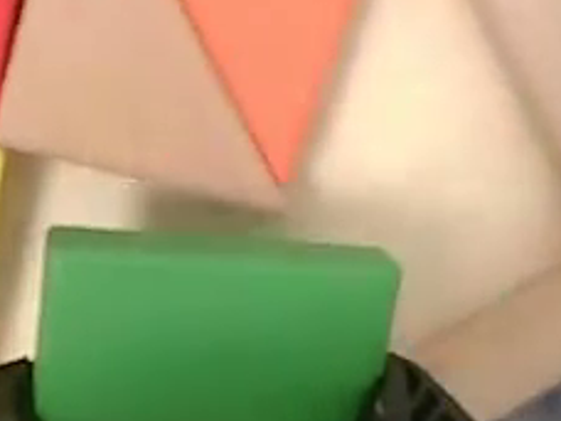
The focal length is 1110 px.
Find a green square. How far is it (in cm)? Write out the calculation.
Position in the image: (205, 368)
Endpoints: (36, 397), (358, 411)
Apparent size = sqrt((358 - 36)^2 + (411 - 397)^2) = 322 px
Actual size: about 3.3 cm
Distance from the camera = focal length * actual size / apparent size = 1110 * 3.3 / 322 = 11.4 cm
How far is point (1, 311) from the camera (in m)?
0.131
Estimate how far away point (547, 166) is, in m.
0.132
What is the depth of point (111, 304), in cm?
10.5
